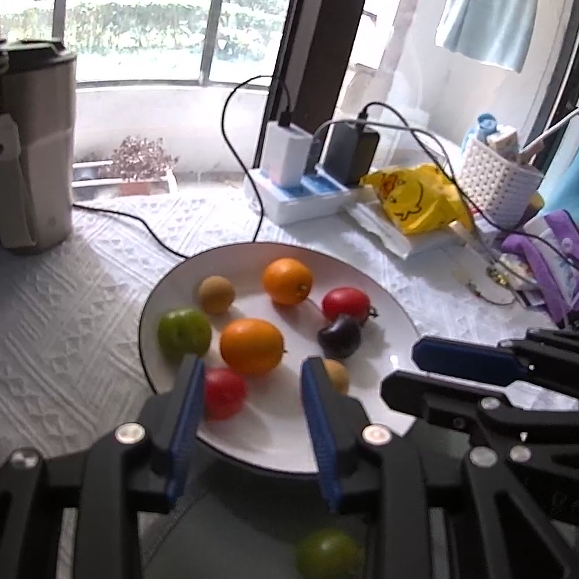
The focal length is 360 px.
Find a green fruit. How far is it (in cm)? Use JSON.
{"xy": [185, 332], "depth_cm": 19.4}
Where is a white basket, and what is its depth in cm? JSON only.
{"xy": [500, 186], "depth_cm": 36.6}
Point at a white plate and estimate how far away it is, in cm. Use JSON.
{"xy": [266, 435], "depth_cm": 18.1}
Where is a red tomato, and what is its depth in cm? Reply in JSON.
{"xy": [223, 384], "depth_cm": 17.4}
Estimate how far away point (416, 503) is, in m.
0.053
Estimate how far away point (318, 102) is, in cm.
41.0
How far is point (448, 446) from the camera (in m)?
0.191
